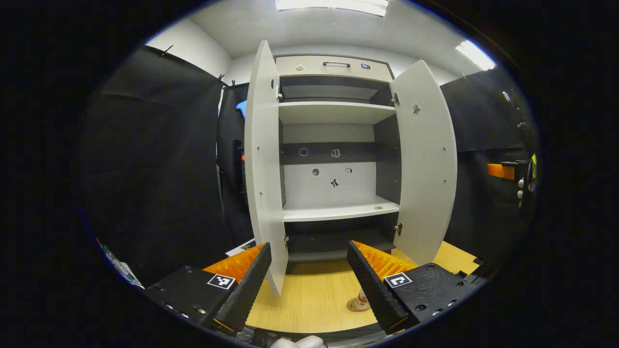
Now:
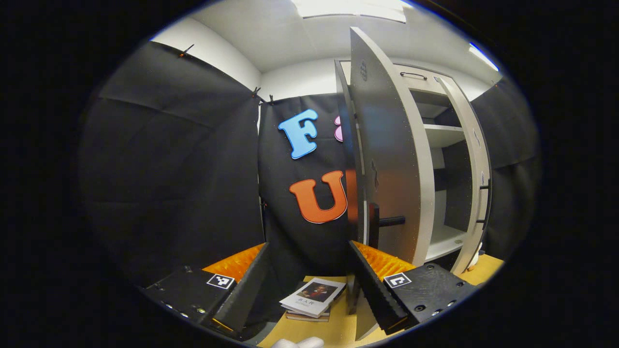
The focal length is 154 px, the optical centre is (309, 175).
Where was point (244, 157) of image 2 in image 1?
[206, 132]
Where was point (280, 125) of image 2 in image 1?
[238, 106]
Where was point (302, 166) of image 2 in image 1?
hidden
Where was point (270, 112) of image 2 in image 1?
[231, 95]
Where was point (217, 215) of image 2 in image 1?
[182, 179]
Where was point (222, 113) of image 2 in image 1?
[190, 98]
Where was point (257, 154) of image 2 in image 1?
[217, 130]
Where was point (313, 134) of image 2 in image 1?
hidden
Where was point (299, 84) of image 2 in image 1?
hidden
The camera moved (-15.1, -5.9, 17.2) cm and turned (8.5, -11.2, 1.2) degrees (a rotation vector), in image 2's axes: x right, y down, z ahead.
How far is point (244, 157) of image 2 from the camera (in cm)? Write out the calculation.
Same point in image 1: (206, 132)
Lens distortion: too large to triangulate
Depth ≈ 78.3 cm
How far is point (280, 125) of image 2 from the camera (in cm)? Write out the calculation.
Same point in image 1: (238, 106)
Lens distortion: too large to triangulate
Depth ≈ 93.4 cm
